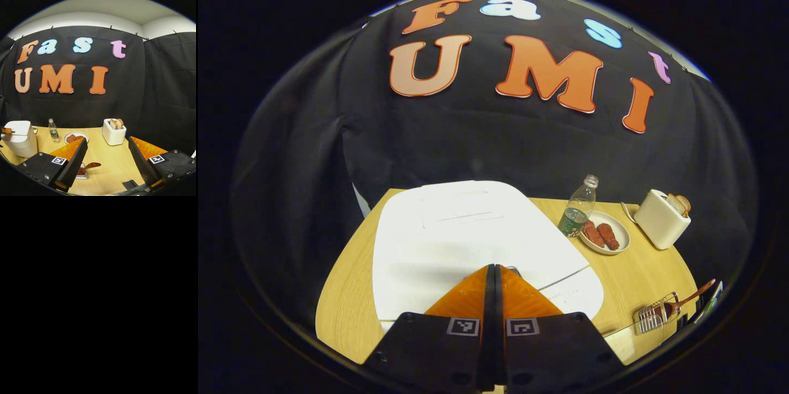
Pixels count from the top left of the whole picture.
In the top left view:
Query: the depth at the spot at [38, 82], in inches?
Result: 28.6 inches.
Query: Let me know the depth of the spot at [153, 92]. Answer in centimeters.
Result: 78.0 centimeters.
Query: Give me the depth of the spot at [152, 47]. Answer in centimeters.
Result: 74.4 centimeters.
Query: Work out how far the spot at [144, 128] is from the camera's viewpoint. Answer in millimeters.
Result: 829 millimeters.
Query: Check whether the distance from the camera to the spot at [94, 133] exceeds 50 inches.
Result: No.
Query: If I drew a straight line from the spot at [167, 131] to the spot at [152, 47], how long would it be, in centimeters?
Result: 108.9 centimeters.
